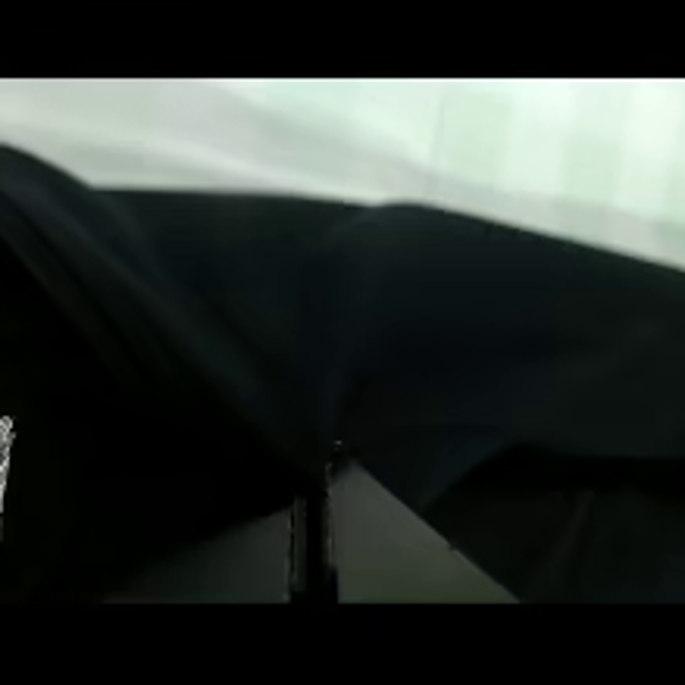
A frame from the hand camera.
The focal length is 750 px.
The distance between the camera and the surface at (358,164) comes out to 0.301 metres.
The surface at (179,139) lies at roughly 0.262 metres from the camera.
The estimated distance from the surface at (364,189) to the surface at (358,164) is 0.010 metres.
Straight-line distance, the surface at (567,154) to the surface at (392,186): 0.104 metres.
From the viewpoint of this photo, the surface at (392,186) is 0.311 metres away.
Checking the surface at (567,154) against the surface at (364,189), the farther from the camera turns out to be the surface at (567,154).
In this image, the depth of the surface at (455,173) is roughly 0.327 metres.
